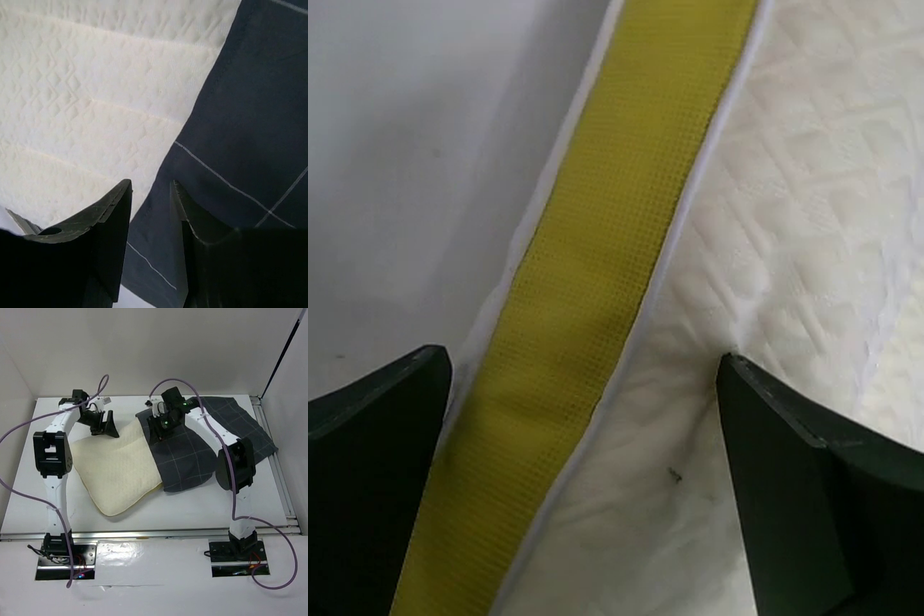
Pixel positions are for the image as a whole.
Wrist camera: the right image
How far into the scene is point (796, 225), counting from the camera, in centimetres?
14.8
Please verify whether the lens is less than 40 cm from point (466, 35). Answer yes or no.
Yes.
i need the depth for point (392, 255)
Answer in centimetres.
15.9
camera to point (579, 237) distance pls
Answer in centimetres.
13.3
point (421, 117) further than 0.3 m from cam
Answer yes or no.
No.
